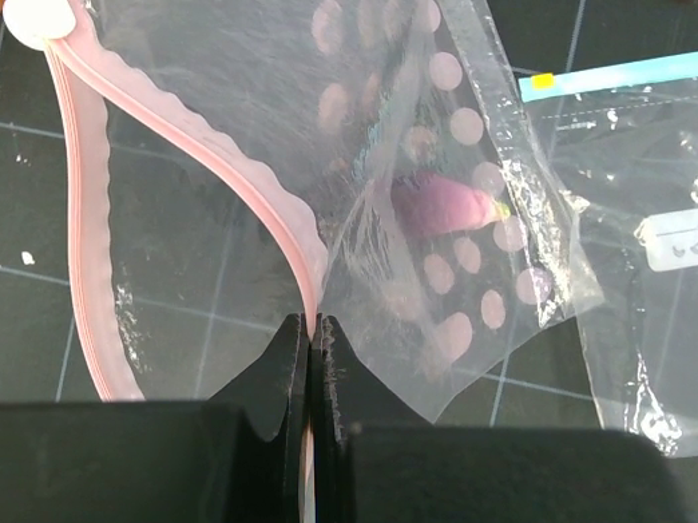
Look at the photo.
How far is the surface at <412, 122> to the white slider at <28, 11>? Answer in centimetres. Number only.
27.2

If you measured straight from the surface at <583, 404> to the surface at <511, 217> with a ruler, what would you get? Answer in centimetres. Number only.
14.1

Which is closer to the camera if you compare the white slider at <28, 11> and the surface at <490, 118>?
white slider at <28, 11>

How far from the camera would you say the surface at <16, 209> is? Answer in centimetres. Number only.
38.4

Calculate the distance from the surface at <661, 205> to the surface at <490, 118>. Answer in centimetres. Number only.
13.3

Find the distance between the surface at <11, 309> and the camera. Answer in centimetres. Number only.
38.3

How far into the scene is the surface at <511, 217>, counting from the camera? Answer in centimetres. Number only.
36.9

